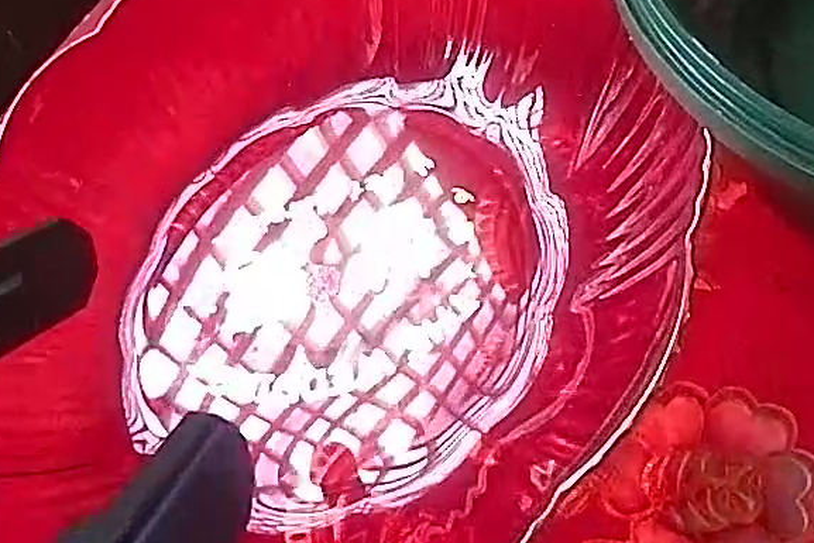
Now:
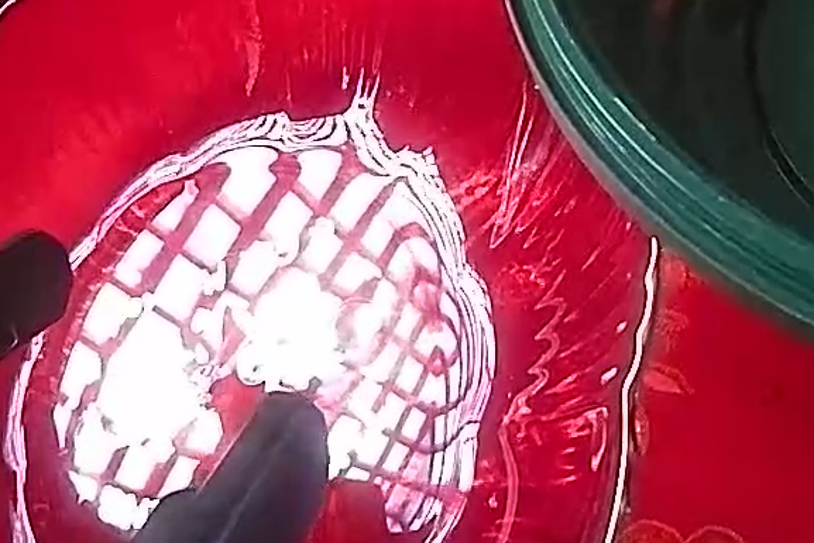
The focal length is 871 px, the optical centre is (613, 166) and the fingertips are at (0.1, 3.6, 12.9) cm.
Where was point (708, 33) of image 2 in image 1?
[737, 34]
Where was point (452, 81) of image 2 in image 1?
[541, 54]
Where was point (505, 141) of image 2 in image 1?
[586, 102]
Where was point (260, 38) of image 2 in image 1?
[382, 14]
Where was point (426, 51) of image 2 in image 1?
[522, 30]
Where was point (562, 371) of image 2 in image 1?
[618, 270]
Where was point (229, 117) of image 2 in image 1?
[350, 76]
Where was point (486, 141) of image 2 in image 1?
[560, 102]
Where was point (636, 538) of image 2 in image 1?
[672, 395]
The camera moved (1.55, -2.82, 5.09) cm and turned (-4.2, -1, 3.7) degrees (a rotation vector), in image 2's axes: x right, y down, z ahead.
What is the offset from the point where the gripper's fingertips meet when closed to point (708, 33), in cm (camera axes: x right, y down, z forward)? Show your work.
Same point in image 1: (737, 34)
Lens distortion: small
Without the rotation = (737, 34) rotated by (4.2, 1, -3.7) degrees = (743, -41)
Parallax in y = -41 - 33 = -74 px
Pixels from centre = -41 - 166 = -207 px
Depth = (focal length * move down - pixels from centre * move ahead) / parallax = (871 * (-2.82) - (-207) * 5.09) / (-74) = (-2456.22 - (-1053.63)) / (-74) = -1402.59 / (-74) = 19.0 cm
Right of the camera = (x - centre x) * depth / focal length = (708 - 613) * 19.0 / 871 = 2.1 cm
Down from the camera = (y - centre y) * depth / focal length = (33 - 166) * 19.0 / 871 = -2.9 cm
Offset = (right, down, depth) - fingertips = (2.1, -2.9, 19.0) - (0.1, 3.6, 12.9) = (2.0, -6.5, 6.1) cm
Would closing now pinch that exact spot? no
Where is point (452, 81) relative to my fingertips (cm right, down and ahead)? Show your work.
Same point in image 1: (541, 54)
Lens distortion: small
Without the rotation = (541, 54) rotated by (4.2, 1, -3.7) degrees = (546, -7)
Parallax in x = 546 - 452 = 94 px
Pixels from centre = 546 - 613 = -67 px
Depth = (focal length * move right - pixels from centre * move ahead) / parallax = (871 * 1.55 - (-67) * 5.09) / 94 = (1350.05 - (-341.03)) / 94 = 1691.08 / 94 = 18.0 cm
Right of the camera = (x - centre x) * depth / focal length = (452 - 613) * 18.0 / 871 = -3.3 cm
Down from the camera = (y - centre y) * depth / focal length = (81 - 166) * 18.0 / 871 = -1.8 cm
Offset = (right, down, depth) - fingertips = (-3.3, -1.8, 18.0) - (0.1, 3.6, 12.9) = (-3.4, -5.4, 5.1) cm
Would closing now pinch that exact spot? no
